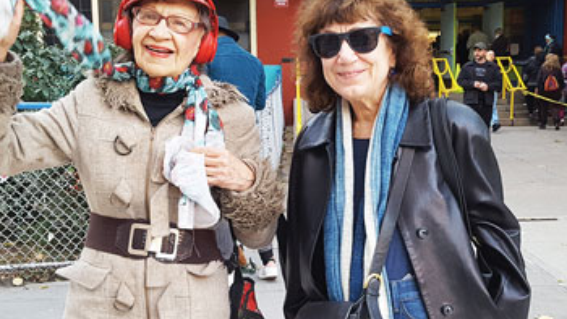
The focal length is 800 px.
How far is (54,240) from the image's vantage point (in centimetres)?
658

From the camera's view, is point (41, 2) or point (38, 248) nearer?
point (41, 2)

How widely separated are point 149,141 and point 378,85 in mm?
669

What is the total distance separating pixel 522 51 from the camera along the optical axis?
22287mm

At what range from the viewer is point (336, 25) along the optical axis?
91.0 inches

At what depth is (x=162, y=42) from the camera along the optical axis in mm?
2224

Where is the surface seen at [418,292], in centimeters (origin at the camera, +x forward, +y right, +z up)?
(216, 37, -36)

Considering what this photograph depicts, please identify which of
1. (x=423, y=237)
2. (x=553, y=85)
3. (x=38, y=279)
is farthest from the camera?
(x=553, y=85)

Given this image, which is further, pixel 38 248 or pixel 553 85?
pixel 553 85

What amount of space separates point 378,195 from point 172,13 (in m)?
0.75

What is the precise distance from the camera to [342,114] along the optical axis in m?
2.39

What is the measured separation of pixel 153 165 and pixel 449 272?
859 millimetres

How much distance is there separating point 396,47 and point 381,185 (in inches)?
17.2

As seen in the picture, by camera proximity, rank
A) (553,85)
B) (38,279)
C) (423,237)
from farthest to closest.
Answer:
(553,85) > (38,279) > (423,237)

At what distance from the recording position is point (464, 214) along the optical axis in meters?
2.22

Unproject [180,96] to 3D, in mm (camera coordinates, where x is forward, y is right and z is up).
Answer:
(2315, -293, 180)

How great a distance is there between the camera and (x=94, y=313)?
2225mm

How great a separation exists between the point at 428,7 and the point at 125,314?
20776 millimetres

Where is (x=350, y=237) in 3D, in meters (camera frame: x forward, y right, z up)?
(2.23, 0.19, -0.22)

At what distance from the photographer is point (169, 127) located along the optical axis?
7.40 feet

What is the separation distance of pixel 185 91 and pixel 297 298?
2.27 ft

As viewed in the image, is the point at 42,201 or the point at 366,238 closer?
the point at 366,238

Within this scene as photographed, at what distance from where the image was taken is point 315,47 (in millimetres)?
2326
